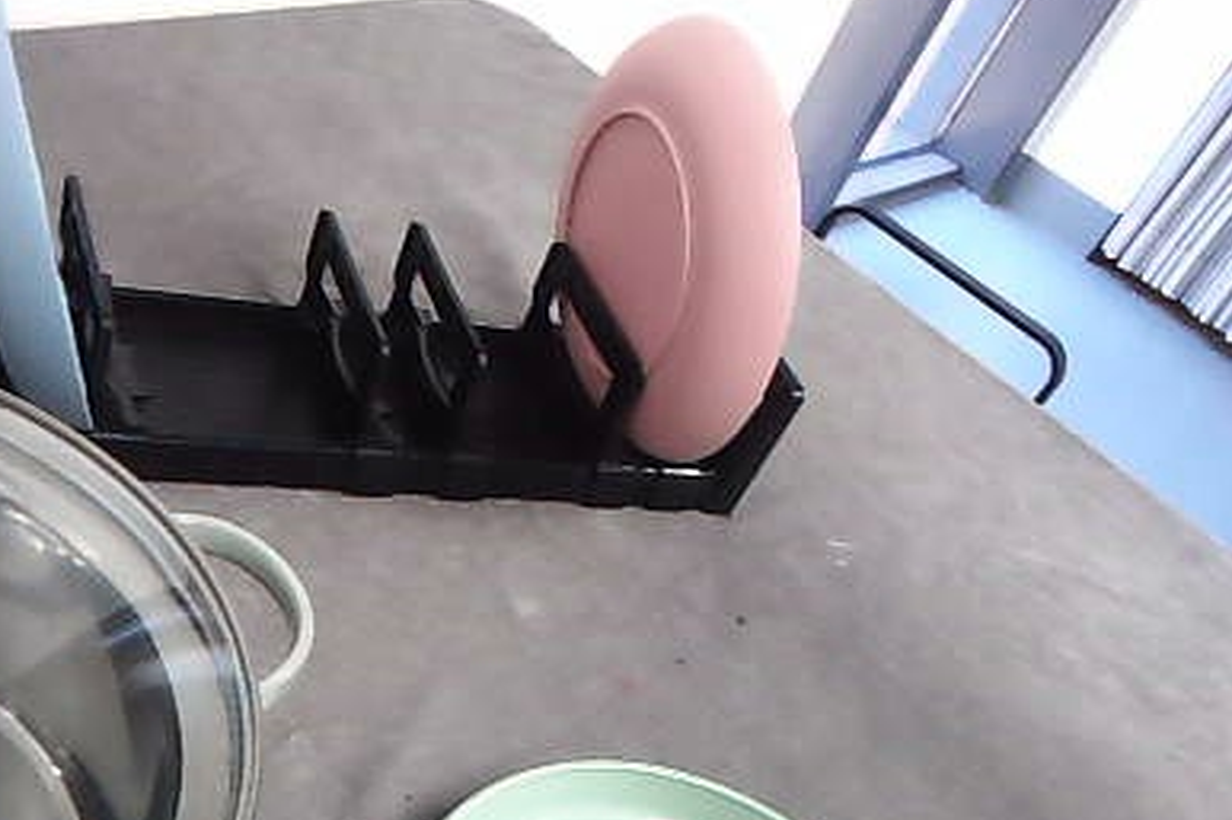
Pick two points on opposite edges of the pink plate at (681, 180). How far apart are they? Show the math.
Real span ≈ 19.4 cm
Edge pixels: (679, 20), (679, 461)
Span in the image = 461 − 20 = 441 px
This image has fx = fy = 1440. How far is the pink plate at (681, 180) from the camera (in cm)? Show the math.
Distance from the camera = focal length × real span / span in the image = 1440 × 19.4 / 441 = 63.3 cm
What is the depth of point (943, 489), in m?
0.83
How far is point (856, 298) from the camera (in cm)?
97.4
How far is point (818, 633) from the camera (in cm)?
69.9
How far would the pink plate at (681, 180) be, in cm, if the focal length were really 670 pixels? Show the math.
Distance from the camera = focal length × real span / span in the image = 670 × 19.4 / 441 = 29.5 cm
